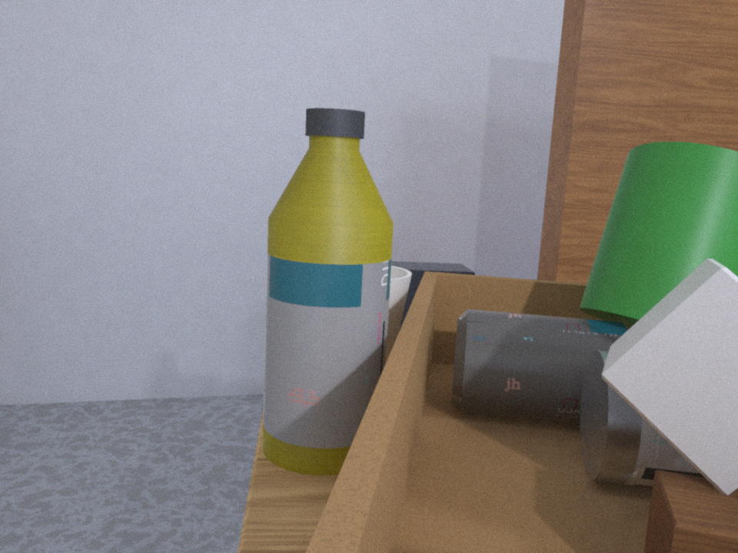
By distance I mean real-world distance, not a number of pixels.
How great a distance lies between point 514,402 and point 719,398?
15.8 centimetres

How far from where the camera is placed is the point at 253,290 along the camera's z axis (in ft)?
9.212

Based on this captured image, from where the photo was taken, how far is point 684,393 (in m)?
0.235

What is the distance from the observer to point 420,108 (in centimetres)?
284.8

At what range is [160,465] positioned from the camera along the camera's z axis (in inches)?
86.47

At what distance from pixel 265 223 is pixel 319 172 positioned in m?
2.501

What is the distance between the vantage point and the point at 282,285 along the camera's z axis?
0.314 metres

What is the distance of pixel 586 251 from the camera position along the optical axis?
1760 millimetres

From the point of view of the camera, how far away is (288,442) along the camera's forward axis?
32.4 cm

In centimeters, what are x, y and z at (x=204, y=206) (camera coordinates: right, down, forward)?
(-69.7, -29.7, 269.0)

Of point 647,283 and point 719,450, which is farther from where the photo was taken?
point 647,283

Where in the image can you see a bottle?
[325,299]

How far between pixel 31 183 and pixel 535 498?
8.724ft

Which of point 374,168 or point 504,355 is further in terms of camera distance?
point 374,168

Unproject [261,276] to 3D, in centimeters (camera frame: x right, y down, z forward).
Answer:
(-47.3, -0.2, 280.5)

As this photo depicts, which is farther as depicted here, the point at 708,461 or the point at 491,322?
the point at 491,322

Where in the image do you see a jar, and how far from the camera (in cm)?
(526, 363), 37.4 cm

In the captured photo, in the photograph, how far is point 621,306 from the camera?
373 mm

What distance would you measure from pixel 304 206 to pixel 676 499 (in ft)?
0.649
